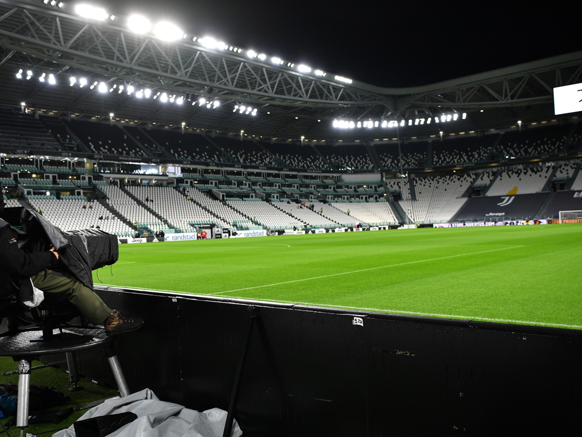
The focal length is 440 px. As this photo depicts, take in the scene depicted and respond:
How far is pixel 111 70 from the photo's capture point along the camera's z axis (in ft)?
115

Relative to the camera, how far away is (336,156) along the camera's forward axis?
7803 cm

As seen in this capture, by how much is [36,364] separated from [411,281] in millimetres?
7189

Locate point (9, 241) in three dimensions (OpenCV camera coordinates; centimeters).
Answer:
(-209, 17, 323)

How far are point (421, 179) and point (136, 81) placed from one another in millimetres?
53528

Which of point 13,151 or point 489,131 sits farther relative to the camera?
point 489,131

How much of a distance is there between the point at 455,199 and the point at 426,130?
13.7 m

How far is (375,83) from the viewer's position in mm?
51375

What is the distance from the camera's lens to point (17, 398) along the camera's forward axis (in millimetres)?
3629

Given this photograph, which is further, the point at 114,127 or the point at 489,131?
the point at 489,131

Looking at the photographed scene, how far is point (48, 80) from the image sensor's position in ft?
124

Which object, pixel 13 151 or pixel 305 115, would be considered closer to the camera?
pixel 13 151

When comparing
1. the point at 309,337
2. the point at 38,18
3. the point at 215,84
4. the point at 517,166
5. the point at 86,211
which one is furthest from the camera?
the point at 517,166

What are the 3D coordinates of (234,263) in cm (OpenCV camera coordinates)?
(-201, 160, 1559)

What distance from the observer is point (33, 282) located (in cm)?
342

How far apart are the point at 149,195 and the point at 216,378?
167 ft

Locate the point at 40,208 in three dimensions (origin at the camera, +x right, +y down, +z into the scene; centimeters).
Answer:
(-2340, -92, 4079)

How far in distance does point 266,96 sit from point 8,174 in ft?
91.9

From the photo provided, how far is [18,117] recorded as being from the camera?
160ft

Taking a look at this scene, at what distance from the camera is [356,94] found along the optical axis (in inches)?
2034

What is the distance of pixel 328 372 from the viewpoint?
2907 mm

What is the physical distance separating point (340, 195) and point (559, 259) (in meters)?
60.7

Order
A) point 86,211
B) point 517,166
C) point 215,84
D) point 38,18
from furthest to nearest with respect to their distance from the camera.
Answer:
point 517,166
point 86,211
point 215,84
point 38,18
